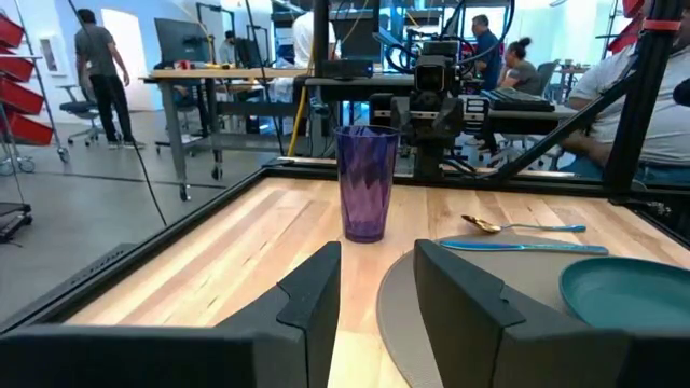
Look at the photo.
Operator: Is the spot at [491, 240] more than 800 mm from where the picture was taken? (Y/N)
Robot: N
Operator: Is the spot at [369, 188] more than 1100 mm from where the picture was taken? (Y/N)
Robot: N
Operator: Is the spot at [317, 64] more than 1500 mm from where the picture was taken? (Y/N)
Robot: N
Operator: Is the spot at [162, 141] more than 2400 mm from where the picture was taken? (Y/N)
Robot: Y
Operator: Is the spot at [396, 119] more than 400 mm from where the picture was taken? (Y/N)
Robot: Y
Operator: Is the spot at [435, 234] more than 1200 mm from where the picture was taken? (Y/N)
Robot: N
